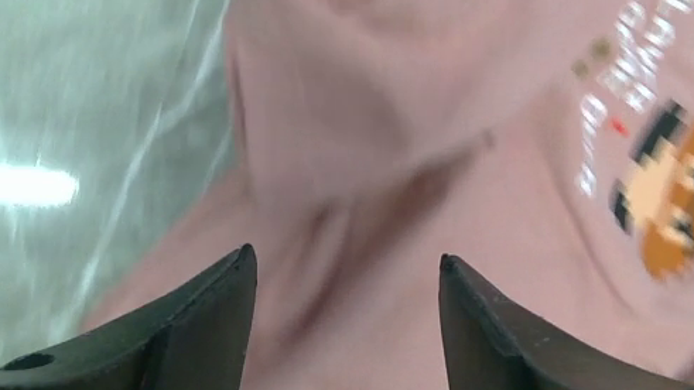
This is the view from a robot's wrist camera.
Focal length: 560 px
In the pointing direction, the distance still to close between the jaws and the pink t-shirt at pixel [563, 95] is 6 in.
